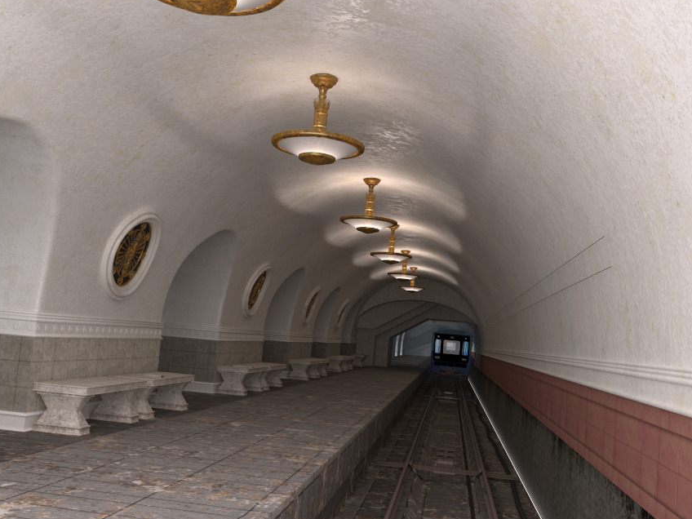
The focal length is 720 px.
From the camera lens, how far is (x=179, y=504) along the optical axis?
495cm

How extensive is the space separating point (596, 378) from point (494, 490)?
5.90m

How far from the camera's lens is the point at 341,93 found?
834 centimetres

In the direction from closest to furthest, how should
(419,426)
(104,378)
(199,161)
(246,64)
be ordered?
(246,64) < (104,378) < (199,161) < (419,426)

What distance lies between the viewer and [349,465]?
897cm

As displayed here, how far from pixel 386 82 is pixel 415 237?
11.6m

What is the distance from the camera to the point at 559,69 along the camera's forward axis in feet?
15.6

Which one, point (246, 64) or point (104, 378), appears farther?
point (104, 378)

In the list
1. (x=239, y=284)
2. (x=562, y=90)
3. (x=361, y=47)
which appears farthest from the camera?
(x=239, y=284)

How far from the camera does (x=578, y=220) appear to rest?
6.36 meters

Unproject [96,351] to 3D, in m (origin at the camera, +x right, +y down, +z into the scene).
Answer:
(-3.05, 1.12, 8.83)

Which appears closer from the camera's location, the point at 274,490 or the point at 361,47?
the point at 274,490

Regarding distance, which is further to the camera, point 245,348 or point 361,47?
point 245,348

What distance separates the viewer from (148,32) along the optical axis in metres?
6.27

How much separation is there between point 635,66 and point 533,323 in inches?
313

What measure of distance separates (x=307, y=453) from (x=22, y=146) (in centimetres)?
411

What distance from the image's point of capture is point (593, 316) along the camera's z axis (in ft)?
21.6

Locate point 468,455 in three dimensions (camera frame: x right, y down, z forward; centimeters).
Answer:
(258, 412, 1510)

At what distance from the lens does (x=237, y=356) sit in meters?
14.7

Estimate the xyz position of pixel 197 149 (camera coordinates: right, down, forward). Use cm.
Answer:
(-184, -135, 895)

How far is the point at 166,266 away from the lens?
10502mm

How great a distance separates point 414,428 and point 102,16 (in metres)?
15.3

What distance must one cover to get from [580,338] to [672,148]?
3856 mm
